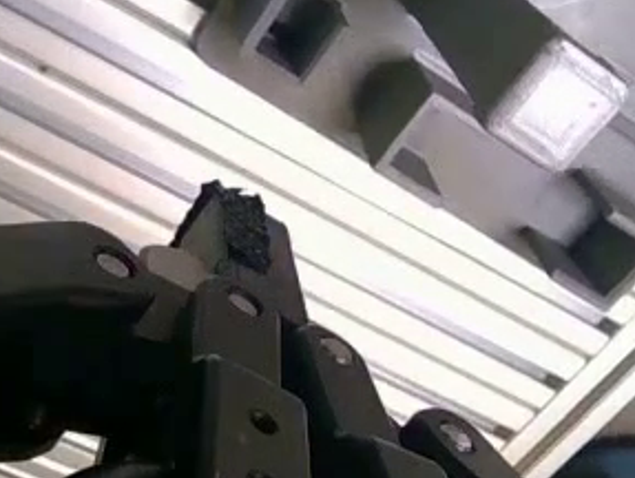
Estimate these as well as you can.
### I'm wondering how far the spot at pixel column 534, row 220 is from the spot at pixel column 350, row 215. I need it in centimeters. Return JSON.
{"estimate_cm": 8.1}

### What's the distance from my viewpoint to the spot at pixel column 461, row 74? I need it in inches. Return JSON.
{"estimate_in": 10.7}

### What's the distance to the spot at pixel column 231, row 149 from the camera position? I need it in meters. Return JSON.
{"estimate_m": 0.379}

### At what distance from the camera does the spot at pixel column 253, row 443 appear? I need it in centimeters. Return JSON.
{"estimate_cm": 8.7}

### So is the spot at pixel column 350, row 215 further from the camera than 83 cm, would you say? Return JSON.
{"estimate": false}

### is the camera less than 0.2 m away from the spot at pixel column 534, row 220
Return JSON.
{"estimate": false}

